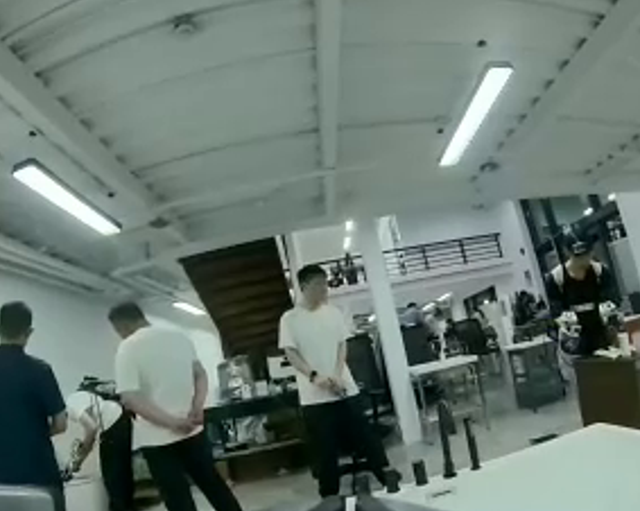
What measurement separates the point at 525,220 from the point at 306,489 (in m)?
5.25

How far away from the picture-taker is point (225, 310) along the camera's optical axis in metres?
4.89

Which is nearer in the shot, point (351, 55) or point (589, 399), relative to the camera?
point (589, 399)

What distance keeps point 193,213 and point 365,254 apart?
76.82 inches

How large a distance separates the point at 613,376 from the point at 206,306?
4.76m

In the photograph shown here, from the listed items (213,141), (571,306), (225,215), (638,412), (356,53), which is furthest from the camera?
(225,215)

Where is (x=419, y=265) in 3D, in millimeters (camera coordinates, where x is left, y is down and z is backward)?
(-1685, 143, -5684)

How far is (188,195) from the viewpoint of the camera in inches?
133.99

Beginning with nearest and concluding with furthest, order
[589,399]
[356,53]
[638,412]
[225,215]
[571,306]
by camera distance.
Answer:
[638,412], [589,399], [571,306], [356,53], [225,215]

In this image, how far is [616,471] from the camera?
25.91 inches

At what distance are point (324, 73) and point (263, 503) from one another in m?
3.24

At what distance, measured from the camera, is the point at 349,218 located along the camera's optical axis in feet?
13.14

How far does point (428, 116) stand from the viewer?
2886 mm

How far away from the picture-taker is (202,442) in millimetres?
1810

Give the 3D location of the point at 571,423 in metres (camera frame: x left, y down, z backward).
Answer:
(-2.328, 1.467, -2.402)

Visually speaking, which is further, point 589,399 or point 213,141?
point 213,141

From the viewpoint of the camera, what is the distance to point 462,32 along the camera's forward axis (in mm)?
2022

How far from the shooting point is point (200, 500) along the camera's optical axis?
2.66 m

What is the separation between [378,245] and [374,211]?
0.43 meters

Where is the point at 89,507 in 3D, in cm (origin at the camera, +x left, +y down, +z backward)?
(216.5, 212.1, -224.7)

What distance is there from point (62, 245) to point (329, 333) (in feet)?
10.89

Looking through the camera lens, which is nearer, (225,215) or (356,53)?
(356,53)

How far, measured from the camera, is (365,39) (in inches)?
80.71
